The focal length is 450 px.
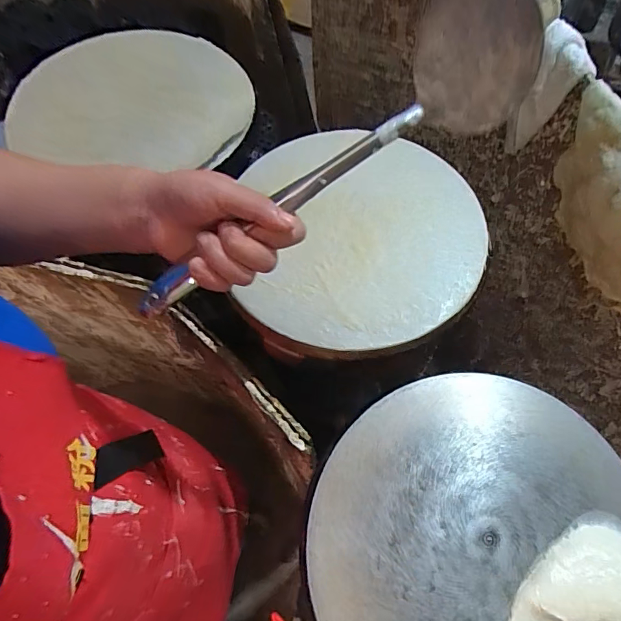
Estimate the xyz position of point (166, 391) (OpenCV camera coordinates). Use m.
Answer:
(-0.446, 0.265, 1.481)

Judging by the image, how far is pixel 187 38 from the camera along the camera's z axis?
35.54 inches

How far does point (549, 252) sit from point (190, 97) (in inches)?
26.80

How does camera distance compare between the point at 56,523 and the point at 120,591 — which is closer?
the point at 56,523

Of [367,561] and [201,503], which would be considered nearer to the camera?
[367,561]

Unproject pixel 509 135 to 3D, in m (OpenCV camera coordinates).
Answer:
(0.345, -0.299, 0.765)

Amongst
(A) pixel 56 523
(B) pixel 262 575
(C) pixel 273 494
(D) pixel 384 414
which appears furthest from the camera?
(C) pixel 273 494

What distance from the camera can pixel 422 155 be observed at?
734mm

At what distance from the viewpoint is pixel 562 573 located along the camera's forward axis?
1.353 feet

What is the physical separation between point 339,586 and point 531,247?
0.66 metres

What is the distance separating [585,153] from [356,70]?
0.88 meters

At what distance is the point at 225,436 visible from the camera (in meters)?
1.50

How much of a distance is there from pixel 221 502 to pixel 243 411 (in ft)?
2.54

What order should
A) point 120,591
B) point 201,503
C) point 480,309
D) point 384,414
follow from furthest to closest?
point 480,309, point 201,503, point 384,414, point 120,591

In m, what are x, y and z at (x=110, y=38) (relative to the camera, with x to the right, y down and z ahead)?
(-0.346, -0.477, 0.911)

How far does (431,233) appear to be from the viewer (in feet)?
2.09

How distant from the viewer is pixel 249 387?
664mm

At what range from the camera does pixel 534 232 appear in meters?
0.78

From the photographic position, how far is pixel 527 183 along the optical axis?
76.4cm

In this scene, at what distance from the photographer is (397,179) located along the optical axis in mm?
710

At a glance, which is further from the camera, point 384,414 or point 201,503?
point 201,503

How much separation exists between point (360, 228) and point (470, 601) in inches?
19.11

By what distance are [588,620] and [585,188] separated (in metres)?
0.54
